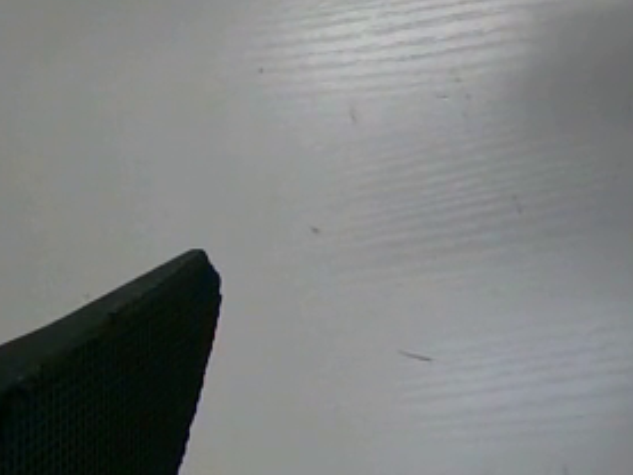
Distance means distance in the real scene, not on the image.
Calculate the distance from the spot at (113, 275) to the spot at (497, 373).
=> 15.0 centimetres
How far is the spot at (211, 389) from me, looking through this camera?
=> 36.0 centimetres
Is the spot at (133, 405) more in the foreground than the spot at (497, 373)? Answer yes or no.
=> yes
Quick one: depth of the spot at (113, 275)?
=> 36.0 centimetres
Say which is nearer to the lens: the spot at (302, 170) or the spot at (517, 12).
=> the spot at (517, 12)
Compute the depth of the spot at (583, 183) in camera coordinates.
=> 28.5 centimetres
